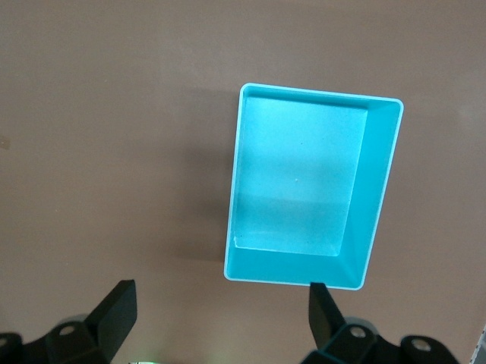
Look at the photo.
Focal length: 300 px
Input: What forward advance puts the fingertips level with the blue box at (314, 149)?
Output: 391 millimetres
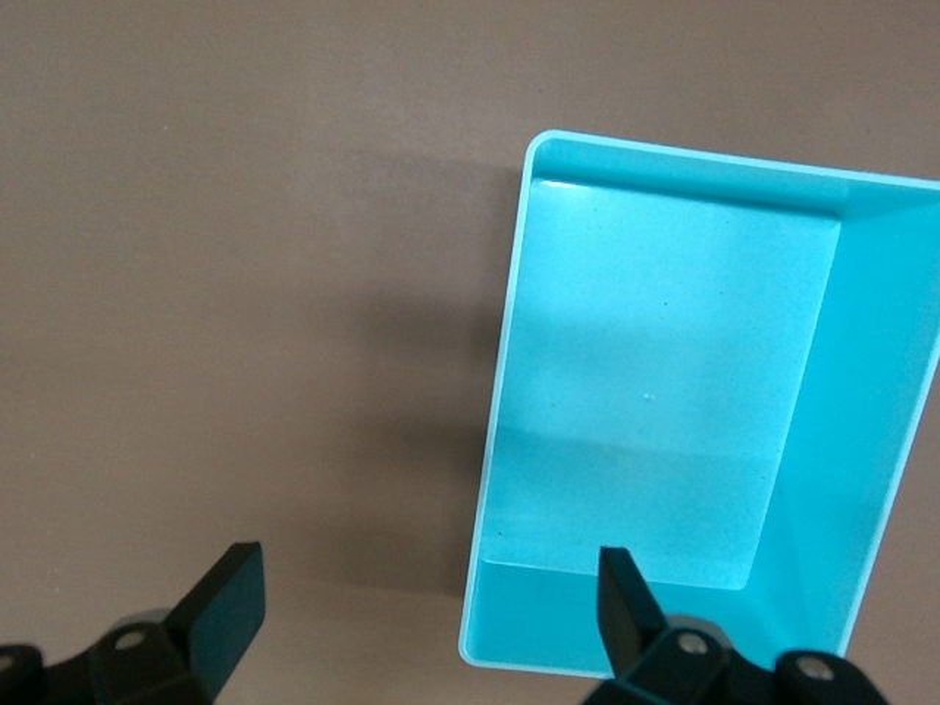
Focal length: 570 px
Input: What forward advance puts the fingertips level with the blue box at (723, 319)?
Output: 250 millimetres
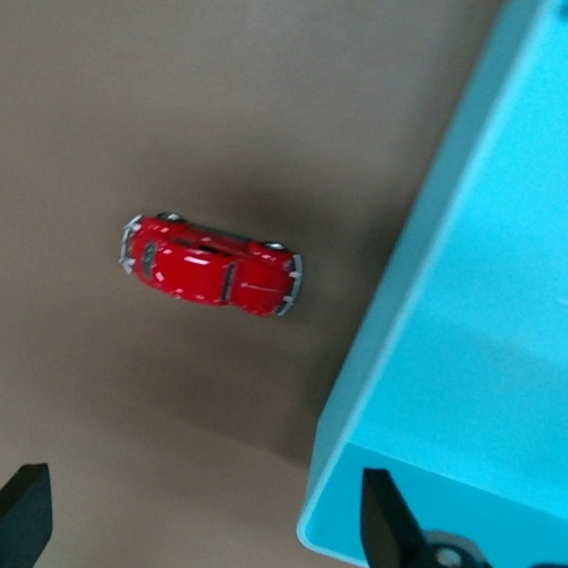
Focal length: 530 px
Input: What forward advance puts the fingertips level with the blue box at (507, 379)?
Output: 187 millimetres
